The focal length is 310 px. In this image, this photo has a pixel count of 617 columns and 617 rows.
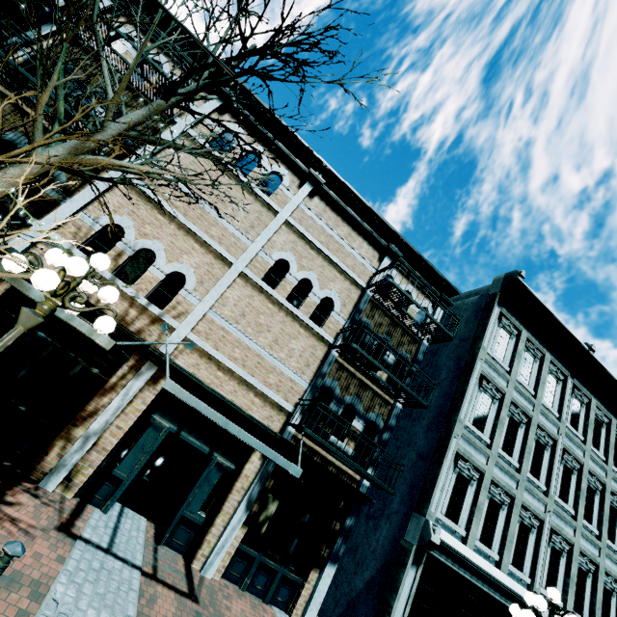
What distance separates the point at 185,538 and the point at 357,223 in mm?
10850

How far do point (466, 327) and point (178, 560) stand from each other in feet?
40.5

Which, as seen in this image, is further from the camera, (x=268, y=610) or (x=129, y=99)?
(x=129, y=99)

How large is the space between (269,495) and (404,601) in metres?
4.40

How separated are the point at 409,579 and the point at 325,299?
8.21 m

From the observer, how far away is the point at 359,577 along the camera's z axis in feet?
30.6

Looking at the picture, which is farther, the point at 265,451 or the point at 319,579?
the point at 319,579

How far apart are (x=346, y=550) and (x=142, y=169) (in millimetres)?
12307

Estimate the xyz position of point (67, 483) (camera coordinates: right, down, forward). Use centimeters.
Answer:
(-517, 374, 660)

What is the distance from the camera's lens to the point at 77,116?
3.65 meters

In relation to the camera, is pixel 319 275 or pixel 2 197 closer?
pixel 2 197

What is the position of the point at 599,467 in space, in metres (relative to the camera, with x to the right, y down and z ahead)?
(12.19, 6.65, 12.94)

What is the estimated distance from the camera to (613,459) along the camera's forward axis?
45.1 ft

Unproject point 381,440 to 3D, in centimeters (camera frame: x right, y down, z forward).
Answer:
(233, 421, 987)

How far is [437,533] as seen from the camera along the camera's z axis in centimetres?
844

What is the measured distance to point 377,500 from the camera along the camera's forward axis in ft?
35.1

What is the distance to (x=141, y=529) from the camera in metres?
7.23

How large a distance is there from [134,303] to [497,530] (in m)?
13.1

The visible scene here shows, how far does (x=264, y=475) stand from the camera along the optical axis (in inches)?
321

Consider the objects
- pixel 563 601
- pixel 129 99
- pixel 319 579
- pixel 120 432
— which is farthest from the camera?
pixel 563 601

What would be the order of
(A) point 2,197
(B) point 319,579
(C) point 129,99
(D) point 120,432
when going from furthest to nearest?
(C) point 129,99
(B) point 319,579
(D) point 120,432
(A) point 2,197

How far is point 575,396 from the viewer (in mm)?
13531

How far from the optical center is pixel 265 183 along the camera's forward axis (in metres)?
10.6
